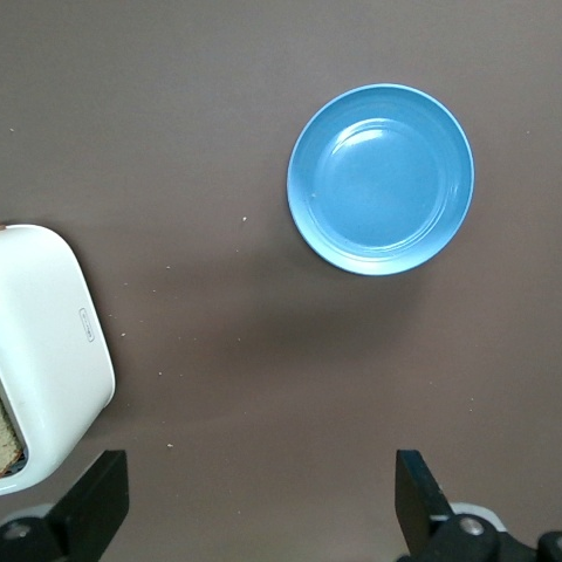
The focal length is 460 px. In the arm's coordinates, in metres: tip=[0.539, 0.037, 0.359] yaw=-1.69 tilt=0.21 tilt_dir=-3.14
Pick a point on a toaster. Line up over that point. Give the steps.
Toaster: at (8, 283)
Where the gripper would land: (273, 247)
Error right in the image: about -0.220 m
Error up in the image: about 0.005 m, after correcting for the viewing angle (in raw pixels, the point is below the landing spot)
Image right, in the arm's axes = (cos(yaw), sin(yaw)) = (cos(-1.69), sin(-1.69)) = (-0.119, -0.993)
Image up, in the arm's axes = (-sin(yaw), cos(yaw)) = (0.993, -0.119)
Move = error right * image right + error up * image up = -0.220 * (-0.119, -0.993) + 0.005 * (0.993, -0.119) = (0.031, 0.218) m
Goal = tip + move = (0.539, 0.037) + (0.031, 0.218) = (0.570, 0.255) m
Distance to move = sqrt(0.031^2 + 0.218^2) = 0.220 m
Lined up before the move (within 0.02 m)? 0.220 >= 0.02, so no
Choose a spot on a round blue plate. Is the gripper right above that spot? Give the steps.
Round blue plate: at (379, 169)
Where the gripper would land: (273, 247)
Error right in the image: about 0.118 m
Error up in the image: about 0.084 m
Image right, in the arm's axes = (cos(yaw), sin(yaw)) = (cos(-1.69), sin(-1.69)) = (-0.119, -0.993)
Image up, in the arm's axes = (-sin(yaw), cos(yaw)) = (0.993, -0.119)
Move = error right * image right + error up * image up = 0.118 * (-0.119, -0.993) + 0.084 * (0.993, -0.119) = (0.069, -0.127) m
Goal = tip + move = (0.539, 0.037) + (0.069, -0.127) = (0.608, -0.090) m
Distance to move = sqrt(0.069^2 + (-0.127)^2) = 0.145 m
Lined up (within 0.02 m)? 0.145 >= 0.02, so no
